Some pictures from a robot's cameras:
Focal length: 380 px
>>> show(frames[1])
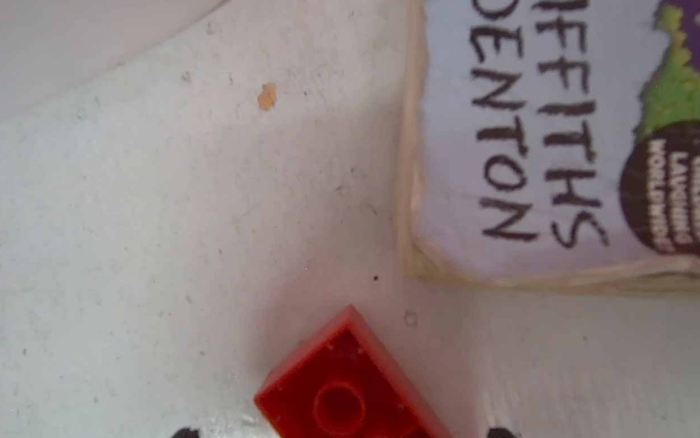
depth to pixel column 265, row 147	11.7 centimeters
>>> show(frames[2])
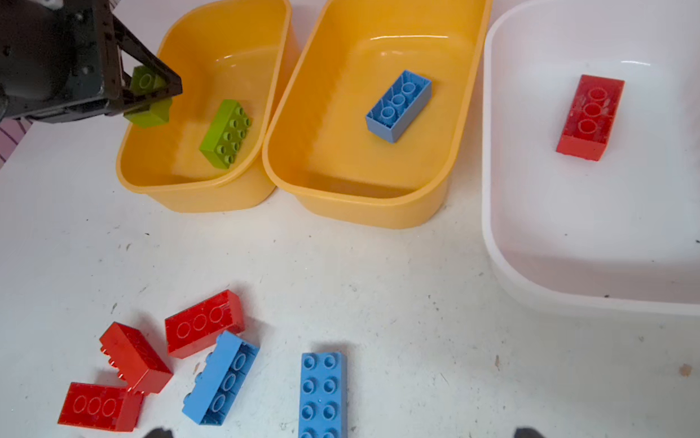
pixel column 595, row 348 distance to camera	25.9 centimeters
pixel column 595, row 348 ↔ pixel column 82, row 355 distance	44.3 centimeters
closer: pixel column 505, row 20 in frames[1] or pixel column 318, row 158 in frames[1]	pixel column 505, row 20 in frames[1]
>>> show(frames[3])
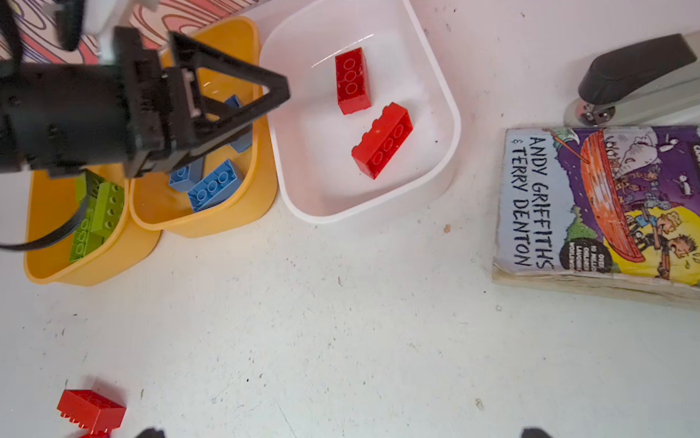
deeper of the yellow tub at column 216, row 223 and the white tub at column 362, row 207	the yellow tub
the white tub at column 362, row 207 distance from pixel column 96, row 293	38.4 centimeters
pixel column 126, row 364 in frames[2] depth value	31.1 centimeters
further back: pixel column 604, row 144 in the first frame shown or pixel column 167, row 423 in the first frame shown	pixel column 167, row 423 in the first frame shown
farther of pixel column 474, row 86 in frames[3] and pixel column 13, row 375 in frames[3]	pixel column 13, row 375 in frames[3]
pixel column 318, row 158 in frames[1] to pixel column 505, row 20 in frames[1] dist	5.8 centimeters
